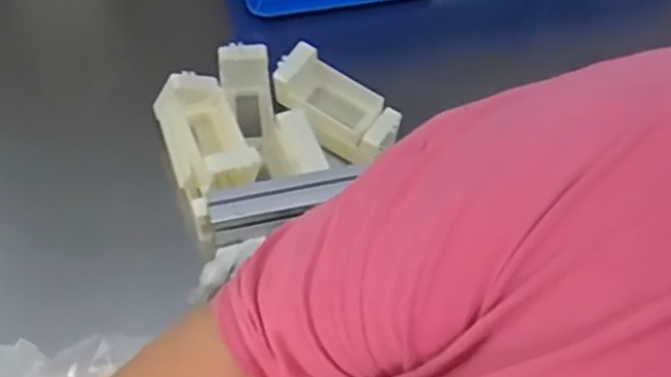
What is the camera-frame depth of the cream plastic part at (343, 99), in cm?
68.6
